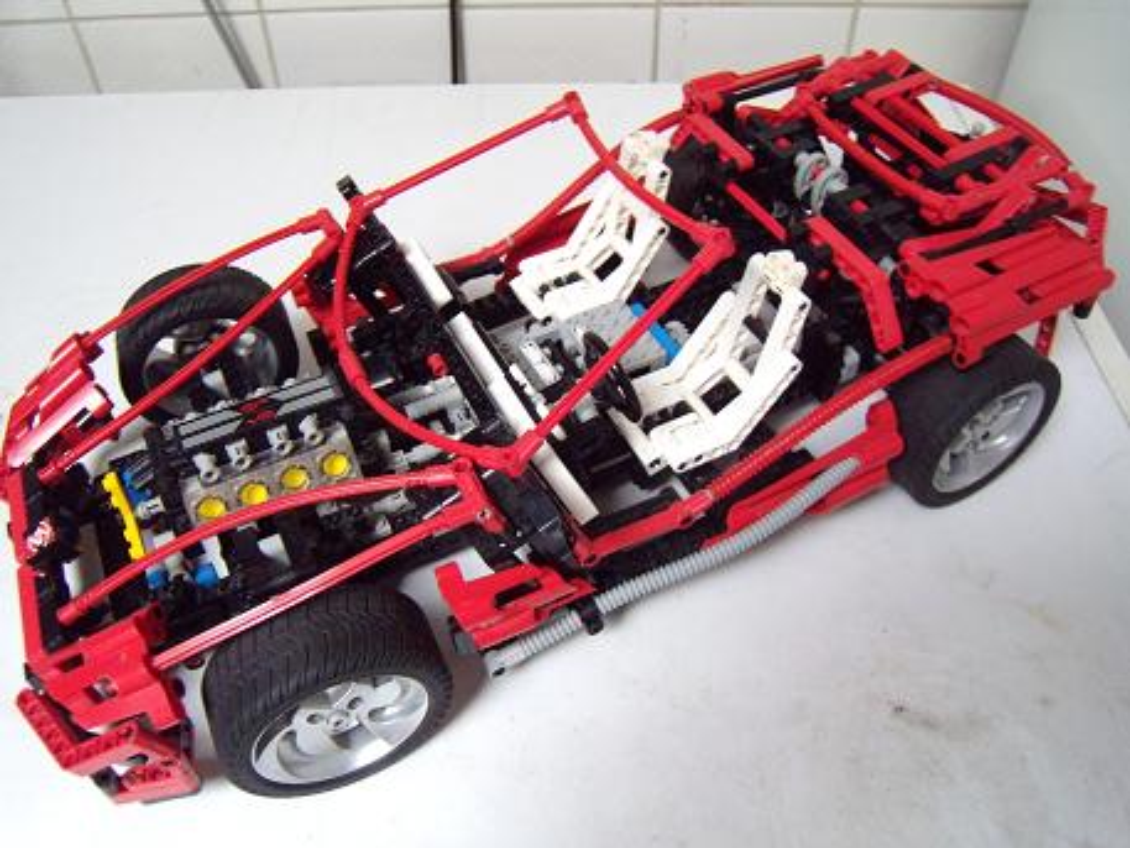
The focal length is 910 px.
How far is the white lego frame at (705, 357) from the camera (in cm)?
37.7
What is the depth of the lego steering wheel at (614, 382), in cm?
36.2
